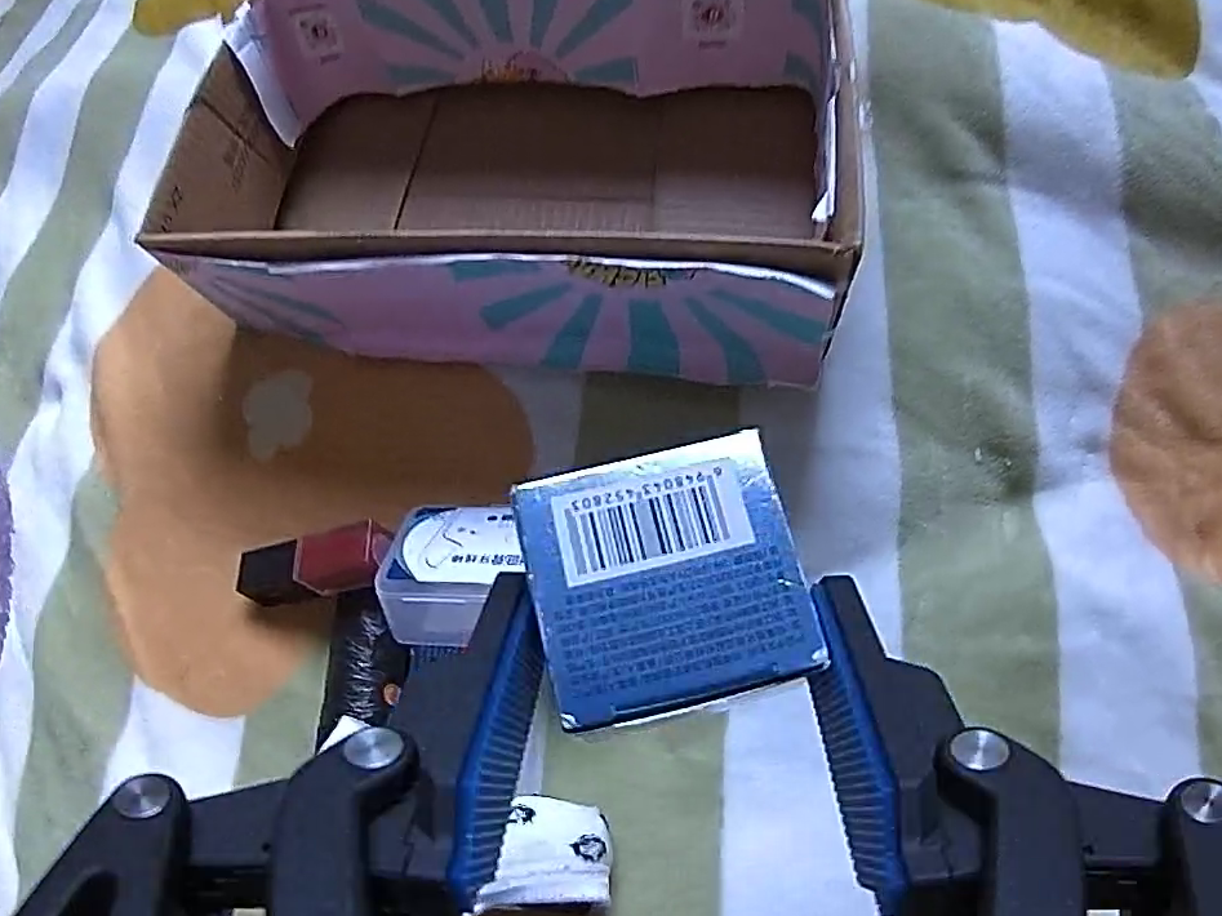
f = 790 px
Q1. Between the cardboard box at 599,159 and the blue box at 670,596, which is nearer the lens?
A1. blue box

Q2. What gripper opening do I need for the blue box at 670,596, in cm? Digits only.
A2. 3.5

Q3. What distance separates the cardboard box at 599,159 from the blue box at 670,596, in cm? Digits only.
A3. 34.3

